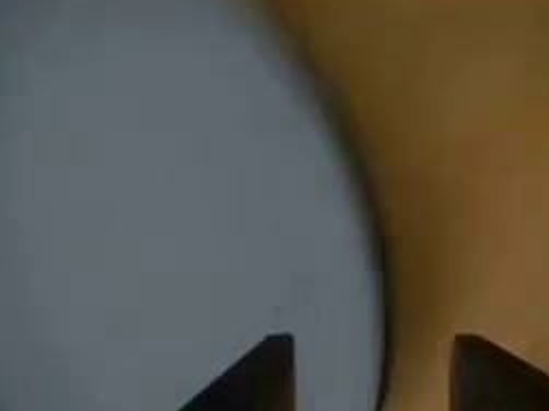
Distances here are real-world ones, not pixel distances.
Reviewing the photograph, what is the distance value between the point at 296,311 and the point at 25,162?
0.392ft

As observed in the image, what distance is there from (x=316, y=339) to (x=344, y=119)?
7.4 centimetres

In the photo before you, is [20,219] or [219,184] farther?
[20,219]

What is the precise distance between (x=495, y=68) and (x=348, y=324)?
8.7cm

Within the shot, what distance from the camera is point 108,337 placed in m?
0.26

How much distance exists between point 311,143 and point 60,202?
4.22 inches

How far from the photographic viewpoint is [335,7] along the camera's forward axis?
0.755 feet

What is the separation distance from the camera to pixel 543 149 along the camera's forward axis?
206 millimetres

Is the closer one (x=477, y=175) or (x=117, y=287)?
(x=477, y=175)

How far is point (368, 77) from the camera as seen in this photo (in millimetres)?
230

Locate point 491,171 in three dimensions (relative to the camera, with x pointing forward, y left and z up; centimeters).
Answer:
(21.5, -6.7, 1.0)

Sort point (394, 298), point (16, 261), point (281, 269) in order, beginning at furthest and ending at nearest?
point (16, 261), point (394, 298), point (281, 269)

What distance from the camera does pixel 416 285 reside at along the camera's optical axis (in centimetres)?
23.8

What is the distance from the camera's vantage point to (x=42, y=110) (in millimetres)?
255

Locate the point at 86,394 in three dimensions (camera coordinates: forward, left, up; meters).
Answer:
(0.273, 0.072, -0.073)

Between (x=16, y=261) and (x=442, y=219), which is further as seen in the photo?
(x=16, y=261)

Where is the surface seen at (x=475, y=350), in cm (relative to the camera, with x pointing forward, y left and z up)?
(9.6, -2.8, -2.0)

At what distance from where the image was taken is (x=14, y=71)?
258 mm

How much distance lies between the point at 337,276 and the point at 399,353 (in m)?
0.06

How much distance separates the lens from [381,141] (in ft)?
0.76

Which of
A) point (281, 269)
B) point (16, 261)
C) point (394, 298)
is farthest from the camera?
point (16, 261)

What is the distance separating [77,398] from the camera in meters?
0.28

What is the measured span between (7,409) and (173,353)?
0.09m
